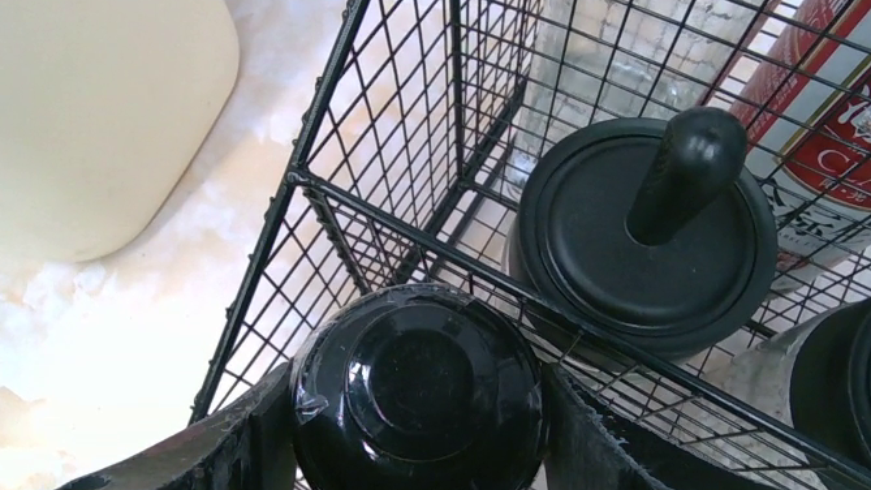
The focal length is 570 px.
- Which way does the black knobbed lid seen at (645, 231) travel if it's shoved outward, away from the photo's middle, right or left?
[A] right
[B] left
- A
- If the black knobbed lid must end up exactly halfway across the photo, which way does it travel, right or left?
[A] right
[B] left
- B
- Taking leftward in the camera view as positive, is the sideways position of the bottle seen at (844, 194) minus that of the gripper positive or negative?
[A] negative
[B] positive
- A
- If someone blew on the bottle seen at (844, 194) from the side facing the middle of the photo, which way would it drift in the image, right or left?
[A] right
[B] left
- A
